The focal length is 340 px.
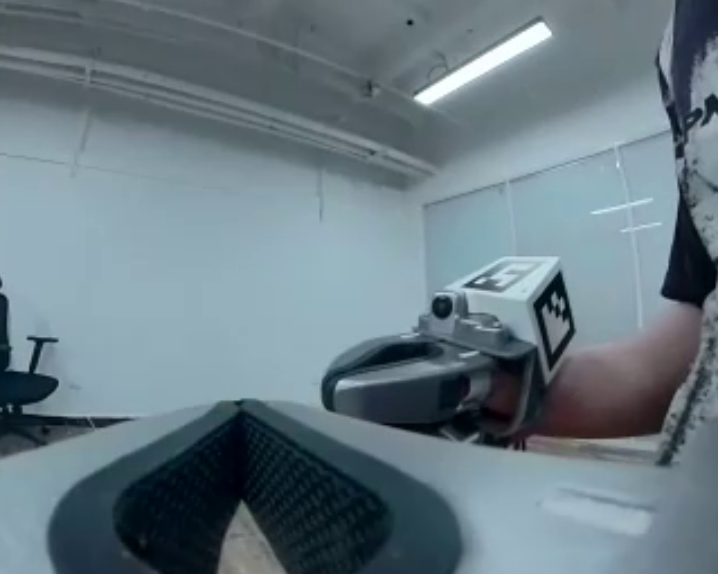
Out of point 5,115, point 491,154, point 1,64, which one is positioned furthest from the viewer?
point 491,154

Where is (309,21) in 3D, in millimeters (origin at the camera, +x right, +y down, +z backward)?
(-288, -2439, -2622)

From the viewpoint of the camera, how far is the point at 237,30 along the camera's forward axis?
6.043 ft

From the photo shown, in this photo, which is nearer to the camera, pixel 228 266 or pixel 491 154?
pixel 228 266

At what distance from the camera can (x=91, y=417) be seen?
2.00 metres

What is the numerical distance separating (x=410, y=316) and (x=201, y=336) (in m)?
2.62

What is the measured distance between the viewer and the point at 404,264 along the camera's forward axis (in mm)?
4426

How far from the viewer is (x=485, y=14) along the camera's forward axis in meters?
2.71

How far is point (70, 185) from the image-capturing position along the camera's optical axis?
1915 millimetres

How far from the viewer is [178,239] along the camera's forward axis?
8.339 ft

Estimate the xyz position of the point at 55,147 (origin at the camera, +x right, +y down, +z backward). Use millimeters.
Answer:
(-2324, -1095, -1810)

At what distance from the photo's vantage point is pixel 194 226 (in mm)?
2643

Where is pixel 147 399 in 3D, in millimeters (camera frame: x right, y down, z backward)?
(-1599, 963, -2317)

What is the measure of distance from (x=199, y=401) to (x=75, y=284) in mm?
1417

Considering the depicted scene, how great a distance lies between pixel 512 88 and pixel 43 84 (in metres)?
4.57

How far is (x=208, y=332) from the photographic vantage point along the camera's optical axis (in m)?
2.69

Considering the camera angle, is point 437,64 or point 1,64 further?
point 437,64

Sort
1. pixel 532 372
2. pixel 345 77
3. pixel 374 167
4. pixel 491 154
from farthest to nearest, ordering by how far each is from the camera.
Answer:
pixel 374 167 → pixel 491 154 → pixel 345 77 → pixel 532 372

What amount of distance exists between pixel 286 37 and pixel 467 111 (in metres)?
2.21

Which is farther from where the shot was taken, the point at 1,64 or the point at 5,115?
the point at 5,115

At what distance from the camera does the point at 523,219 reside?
11.124 feet

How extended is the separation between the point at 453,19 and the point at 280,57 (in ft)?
5.57

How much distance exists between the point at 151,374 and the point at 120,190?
61.66 inches
